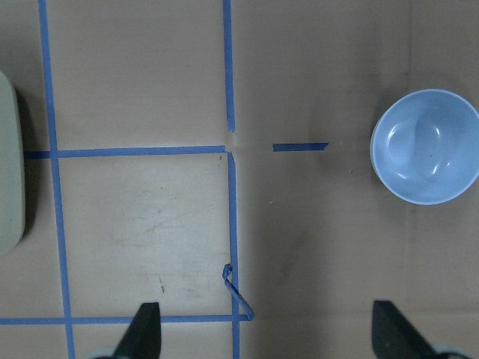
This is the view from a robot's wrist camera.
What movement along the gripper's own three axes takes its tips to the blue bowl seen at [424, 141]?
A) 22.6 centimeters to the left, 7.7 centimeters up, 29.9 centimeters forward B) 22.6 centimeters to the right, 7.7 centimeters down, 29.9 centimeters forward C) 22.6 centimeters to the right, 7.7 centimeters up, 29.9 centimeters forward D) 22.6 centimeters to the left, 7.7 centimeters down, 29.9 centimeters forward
C

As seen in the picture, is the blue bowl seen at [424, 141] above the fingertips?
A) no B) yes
B

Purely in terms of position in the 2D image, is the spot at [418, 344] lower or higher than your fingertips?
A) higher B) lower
B

